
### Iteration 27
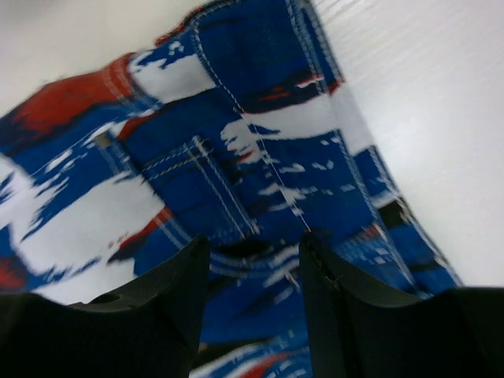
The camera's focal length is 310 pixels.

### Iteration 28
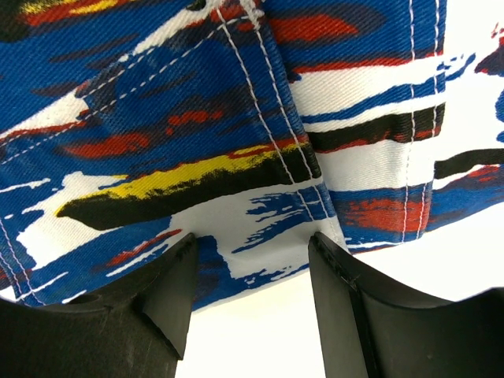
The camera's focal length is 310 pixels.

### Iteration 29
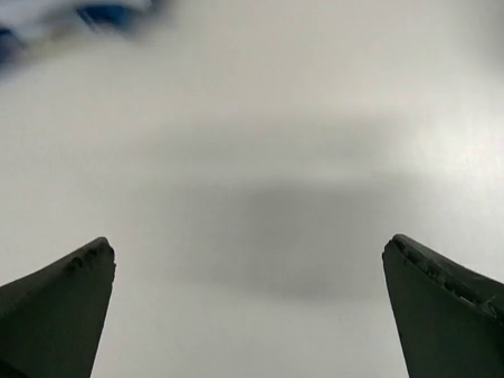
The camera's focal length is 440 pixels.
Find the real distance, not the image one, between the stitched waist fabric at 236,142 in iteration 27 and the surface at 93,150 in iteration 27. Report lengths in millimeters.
Roughly 83 mm.
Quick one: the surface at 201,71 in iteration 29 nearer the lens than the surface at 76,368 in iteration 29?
nope
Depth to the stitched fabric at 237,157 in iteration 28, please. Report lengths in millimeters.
The camera is 111 mm from the stitched fabric at 237,157 in iteration 28.
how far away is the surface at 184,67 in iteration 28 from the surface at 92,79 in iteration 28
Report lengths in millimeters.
About 29 mm.
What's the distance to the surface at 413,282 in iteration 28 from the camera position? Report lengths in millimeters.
186 mm or so.
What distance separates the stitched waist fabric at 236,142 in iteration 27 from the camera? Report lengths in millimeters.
Roughly 177 mm.
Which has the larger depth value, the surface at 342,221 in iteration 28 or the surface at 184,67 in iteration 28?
It would be the surface at 342,221 in iteration 28.
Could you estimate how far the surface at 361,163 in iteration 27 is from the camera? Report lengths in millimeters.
180 mm, roughly.
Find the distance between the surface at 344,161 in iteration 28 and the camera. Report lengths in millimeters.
That's 119 mm.
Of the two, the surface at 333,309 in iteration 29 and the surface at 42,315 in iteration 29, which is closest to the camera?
The closer one is the surface at 42,315 in iteration 29.
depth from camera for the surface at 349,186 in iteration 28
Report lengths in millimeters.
Estimated at 128 mm.
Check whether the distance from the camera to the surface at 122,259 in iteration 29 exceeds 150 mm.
yep
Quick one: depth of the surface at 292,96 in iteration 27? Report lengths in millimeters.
It's roughly 165 mm from the lens.
